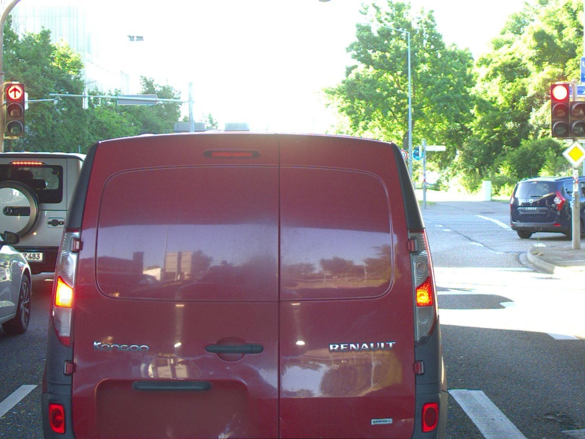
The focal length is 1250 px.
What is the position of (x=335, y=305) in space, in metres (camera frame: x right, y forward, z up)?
(0.17, 5.09, -0.35)

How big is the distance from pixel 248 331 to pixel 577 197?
27.8 m

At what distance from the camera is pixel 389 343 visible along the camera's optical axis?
5.13m

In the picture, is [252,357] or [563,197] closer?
[252,357]

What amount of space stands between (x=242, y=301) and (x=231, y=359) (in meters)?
0.23

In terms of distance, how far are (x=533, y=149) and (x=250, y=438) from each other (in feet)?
247

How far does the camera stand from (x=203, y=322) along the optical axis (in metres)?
5.06

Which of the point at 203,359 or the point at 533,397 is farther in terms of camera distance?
the point at 533,397

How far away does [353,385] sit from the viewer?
201 inches

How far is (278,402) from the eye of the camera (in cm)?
504

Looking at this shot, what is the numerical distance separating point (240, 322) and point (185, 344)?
0.24 m

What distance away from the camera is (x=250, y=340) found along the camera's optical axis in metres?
5.07

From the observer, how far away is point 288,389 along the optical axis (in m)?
5.09

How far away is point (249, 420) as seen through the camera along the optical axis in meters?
5.03

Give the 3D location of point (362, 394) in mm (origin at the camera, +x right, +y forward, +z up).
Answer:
(287, 5106, -709)

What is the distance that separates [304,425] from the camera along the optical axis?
504 centimetres

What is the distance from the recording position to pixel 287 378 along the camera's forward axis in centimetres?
507

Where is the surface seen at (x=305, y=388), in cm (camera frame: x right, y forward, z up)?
(5, 511, -68)

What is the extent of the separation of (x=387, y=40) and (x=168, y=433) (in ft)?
227

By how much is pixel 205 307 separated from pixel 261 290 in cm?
24

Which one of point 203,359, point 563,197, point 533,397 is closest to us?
point 203,359

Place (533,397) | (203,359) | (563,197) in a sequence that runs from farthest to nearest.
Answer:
(563,197)
(533,397)
(203,359)
